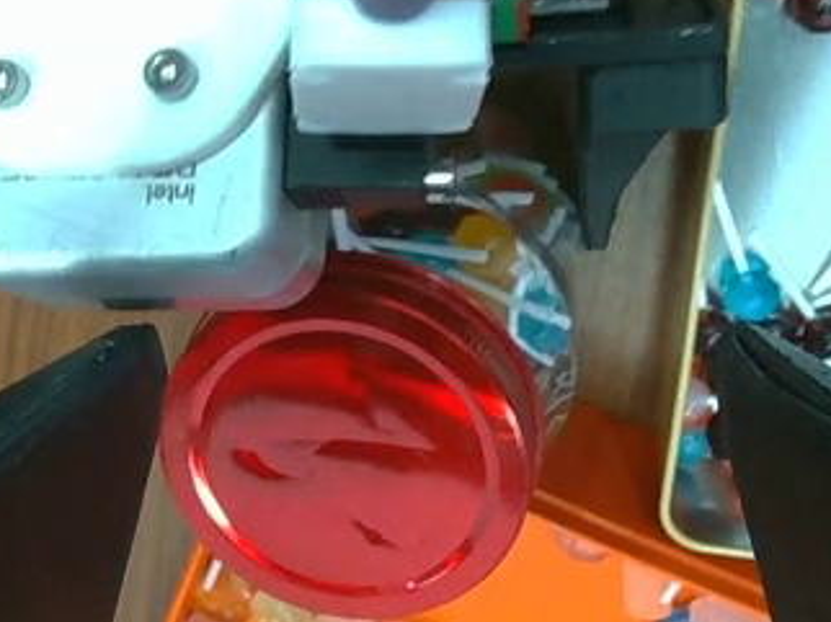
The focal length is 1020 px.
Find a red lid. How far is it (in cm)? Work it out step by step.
Location: (352, 434)
Edges: (196, 531), (522, 357)
Apparent span = sqrt((522 - 196)^2 + (531 - 357)^2) = 370 px
True span ≈ 6.1 cm
Distance from the camera = focal length * true span / apparent span = 1020 * 6.1 / 370 = 16.8 cm
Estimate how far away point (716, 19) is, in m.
0.156
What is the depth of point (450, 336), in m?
0.153
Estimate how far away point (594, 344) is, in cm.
29.3
